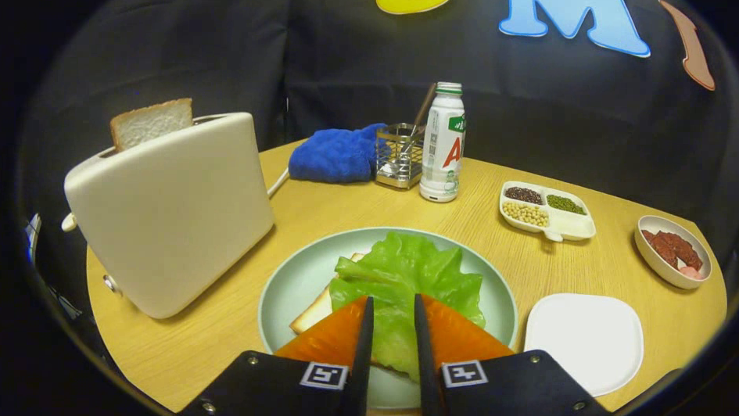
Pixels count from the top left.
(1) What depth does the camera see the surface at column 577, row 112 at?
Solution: 0.372 metres
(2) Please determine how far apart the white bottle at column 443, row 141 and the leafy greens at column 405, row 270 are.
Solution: 0.232 metres
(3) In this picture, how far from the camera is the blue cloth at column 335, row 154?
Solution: 0.467 metres
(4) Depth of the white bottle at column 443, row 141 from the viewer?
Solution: 0.344 metres
